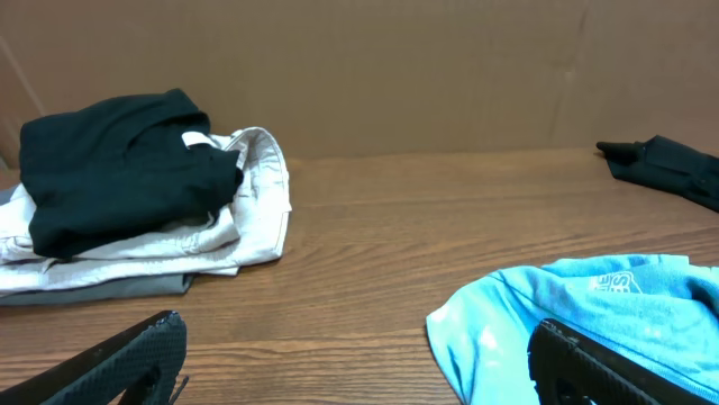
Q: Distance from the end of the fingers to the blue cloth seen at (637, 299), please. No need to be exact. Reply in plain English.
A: Estimated at 23 cm.
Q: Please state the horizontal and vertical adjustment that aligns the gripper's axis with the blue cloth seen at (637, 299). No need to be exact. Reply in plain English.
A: You'd move 18 cm to the right and 9 cm down.
